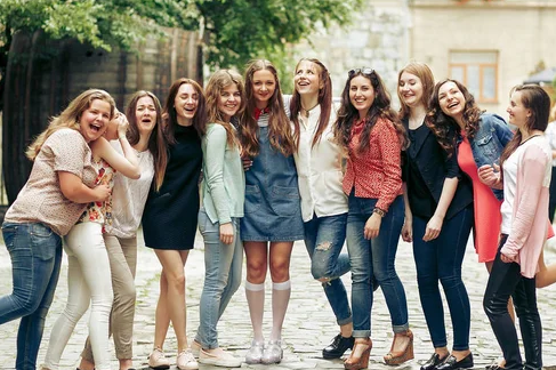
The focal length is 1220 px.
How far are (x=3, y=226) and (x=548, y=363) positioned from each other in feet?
10.5

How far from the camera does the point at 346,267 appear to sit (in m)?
7.06

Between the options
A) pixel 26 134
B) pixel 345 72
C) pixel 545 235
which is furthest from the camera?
pixel 345 72

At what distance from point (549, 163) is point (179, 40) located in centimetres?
995

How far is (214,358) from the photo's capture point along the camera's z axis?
23.0 feet

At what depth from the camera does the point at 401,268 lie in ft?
40.3

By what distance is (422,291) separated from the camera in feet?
22.7

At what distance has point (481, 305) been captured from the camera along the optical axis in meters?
9.65

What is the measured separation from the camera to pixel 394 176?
6.80 m

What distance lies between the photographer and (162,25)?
53.9ft

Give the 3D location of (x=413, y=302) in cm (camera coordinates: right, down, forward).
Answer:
(109, 94, 981)

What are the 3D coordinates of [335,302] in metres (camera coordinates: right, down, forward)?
(0.34, 0.70, 7.28)

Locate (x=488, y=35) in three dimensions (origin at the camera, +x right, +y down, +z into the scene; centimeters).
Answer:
(599, -425, 3494)

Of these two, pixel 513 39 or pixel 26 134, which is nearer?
pixel 26 134

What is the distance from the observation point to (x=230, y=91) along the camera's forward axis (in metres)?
6.99

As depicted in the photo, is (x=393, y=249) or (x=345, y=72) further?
(x=345, y=72)

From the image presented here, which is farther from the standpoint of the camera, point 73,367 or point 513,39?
point 513,39

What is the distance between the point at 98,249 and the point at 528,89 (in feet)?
7.78

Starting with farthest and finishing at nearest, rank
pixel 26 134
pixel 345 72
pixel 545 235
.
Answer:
pixel 345 72
pixel 26 134
pixel 545 235

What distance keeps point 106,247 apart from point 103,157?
1.67 ft

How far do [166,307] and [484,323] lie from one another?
2638 millimetres

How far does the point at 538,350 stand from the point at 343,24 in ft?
49.4

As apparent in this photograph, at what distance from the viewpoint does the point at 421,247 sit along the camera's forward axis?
6.85m
